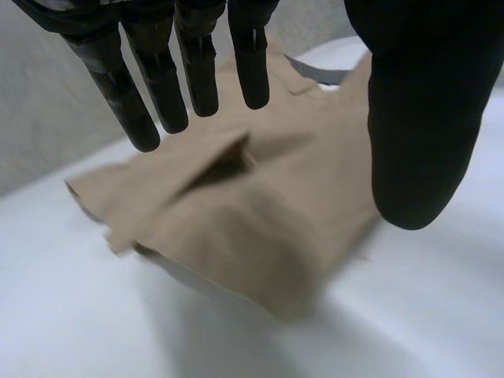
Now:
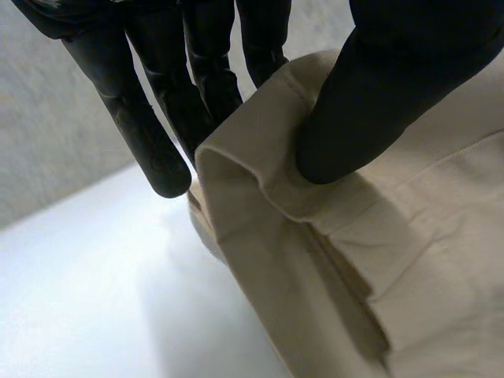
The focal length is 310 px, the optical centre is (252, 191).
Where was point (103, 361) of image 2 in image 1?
out of view
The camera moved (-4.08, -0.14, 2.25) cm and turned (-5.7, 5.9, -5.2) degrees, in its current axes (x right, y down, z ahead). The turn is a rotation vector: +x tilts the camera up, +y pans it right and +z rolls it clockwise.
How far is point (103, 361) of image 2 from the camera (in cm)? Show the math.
Match in image 1: out of view, so can't triangulate
Depth by eye ≈ 27.0 cm
